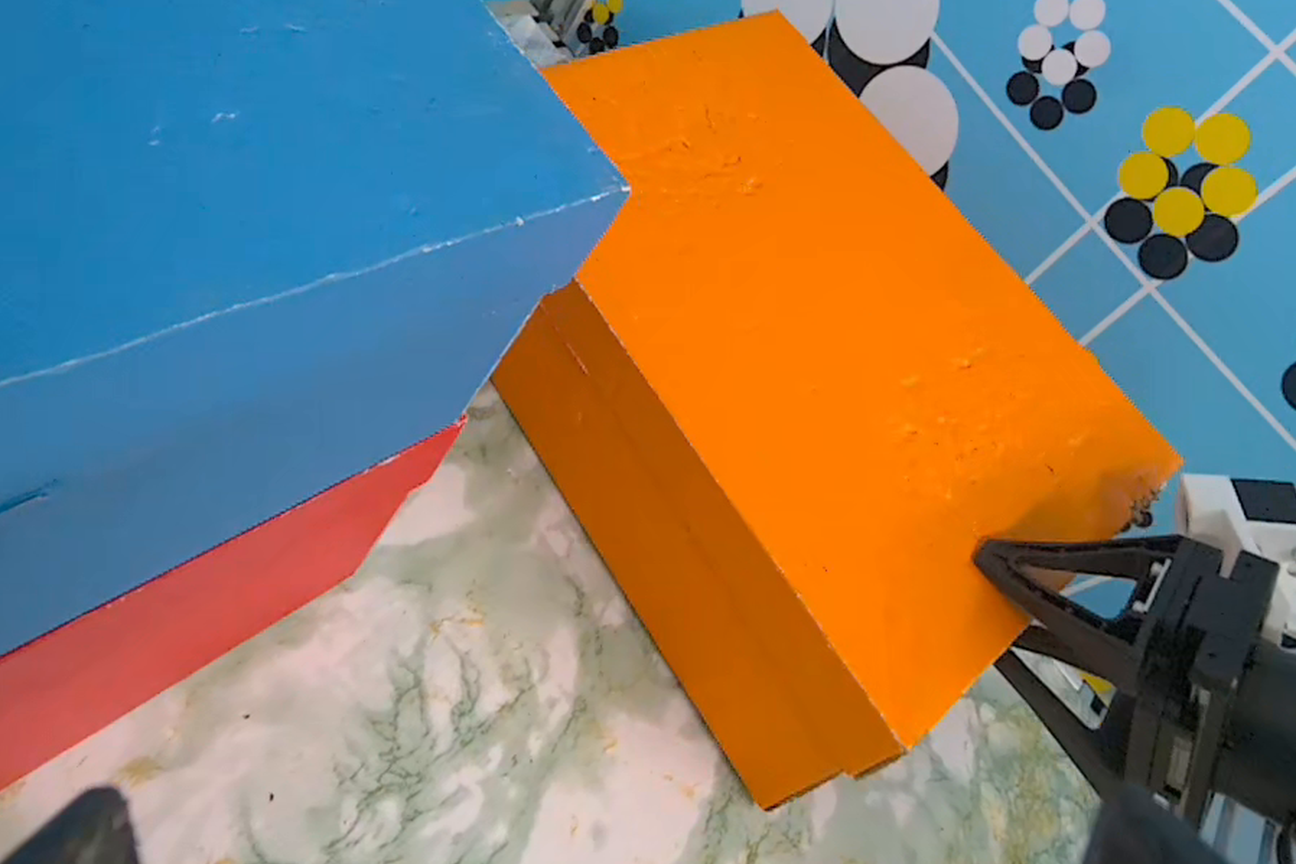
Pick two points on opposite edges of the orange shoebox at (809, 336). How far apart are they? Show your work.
Actual span: about 27.3 cm
Opposite edges: (590, 536), (952, 207)
Apparent span = sqrt((952 - 590)^2 + (536 - 207)^2) = 489 px
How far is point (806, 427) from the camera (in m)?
0.438
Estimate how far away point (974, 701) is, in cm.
57.6
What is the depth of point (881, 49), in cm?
70.5
